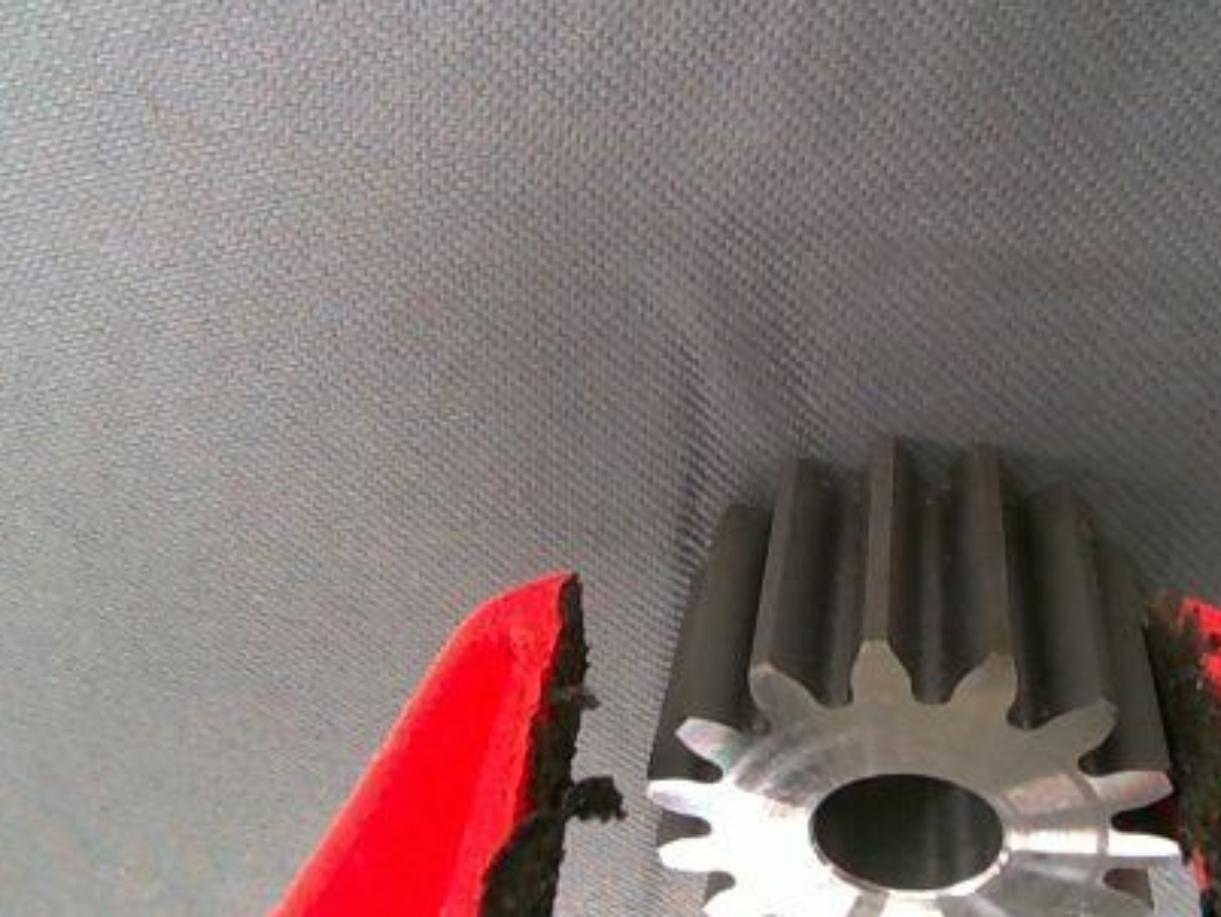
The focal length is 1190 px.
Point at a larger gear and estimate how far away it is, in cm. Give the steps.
Pixel: (909, 733)
Endpoints: (654, 758), (1148, 676)
Span in pixels = √((1148 − 654)² + (758 − 676)²) = 501 px
Real span ≈ 3.6 cm
Distance = focal length × real span ÷ span in pixels = 1190 × 3.6 ÷ 501 = 8.6 cm
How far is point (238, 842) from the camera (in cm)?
15.0
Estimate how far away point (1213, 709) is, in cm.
7.9
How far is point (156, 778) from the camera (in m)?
0.145
